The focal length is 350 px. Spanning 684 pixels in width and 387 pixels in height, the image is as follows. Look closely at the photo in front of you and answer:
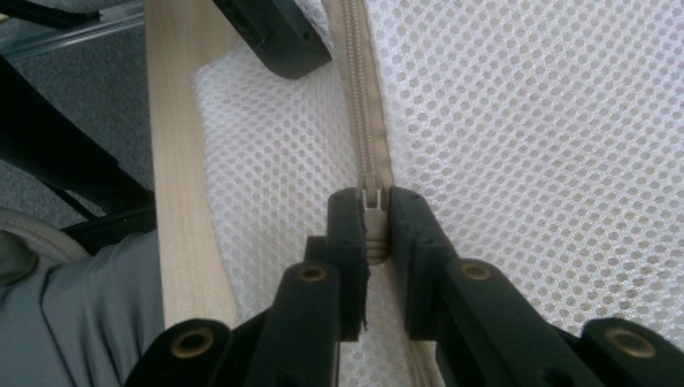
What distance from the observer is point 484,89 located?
13.0 cm

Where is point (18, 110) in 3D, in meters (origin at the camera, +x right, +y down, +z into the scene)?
(-0.211, -0.054, 0.228)

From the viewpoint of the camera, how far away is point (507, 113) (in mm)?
131

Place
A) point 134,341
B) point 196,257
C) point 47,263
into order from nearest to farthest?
point 196,257, point 134,341, point 47,263

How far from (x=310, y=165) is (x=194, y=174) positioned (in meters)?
0.05

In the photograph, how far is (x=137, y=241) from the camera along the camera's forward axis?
21.6cm

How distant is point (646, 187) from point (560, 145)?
0.03 meters

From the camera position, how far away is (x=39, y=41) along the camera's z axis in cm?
103.5

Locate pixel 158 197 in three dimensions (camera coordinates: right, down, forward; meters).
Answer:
(-0.076, 0.002, 0.146)

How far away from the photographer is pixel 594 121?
13.1 cm

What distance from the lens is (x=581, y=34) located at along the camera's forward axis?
0.441 feet

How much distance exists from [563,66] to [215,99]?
0.14 m

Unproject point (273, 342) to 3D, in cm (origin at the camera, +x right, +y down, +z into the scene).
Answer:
(-1.0, 2.1, 5.0)

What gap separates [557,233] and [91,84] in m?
1.19

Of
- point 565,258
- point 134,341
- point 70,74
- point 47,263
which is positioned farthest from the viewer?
point 70,74

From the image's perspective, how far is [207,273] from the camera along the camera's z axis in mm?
136

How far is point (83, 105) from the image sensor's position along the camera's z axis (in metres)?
0.95

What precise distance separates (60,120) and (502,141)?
29.8 centimetres

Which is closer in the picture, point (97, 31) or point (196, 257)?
point (196, 257)

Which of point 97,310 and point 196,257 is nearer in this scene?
point 196,257

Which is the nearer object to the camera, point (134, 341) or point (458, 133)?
point (458, 133)

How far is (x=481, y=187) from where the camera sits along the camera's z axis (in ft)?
0.42

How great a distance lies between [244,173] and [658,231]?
0.481ft
